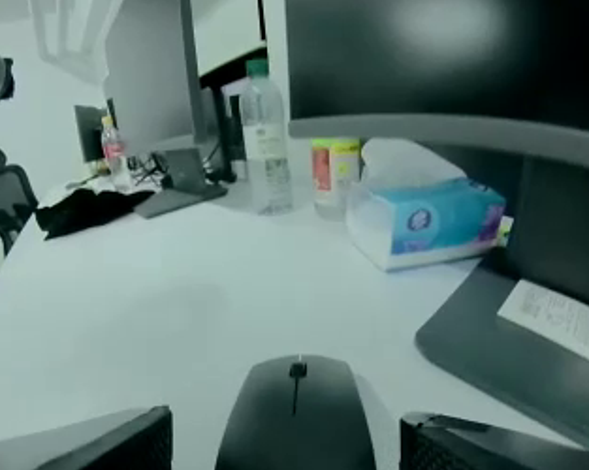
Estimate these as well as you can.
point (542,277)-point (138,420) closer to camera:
point (138,420)
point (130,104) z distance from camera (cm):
55
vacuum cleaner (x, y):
Vacuum cleaner not found
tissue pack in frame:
Yes
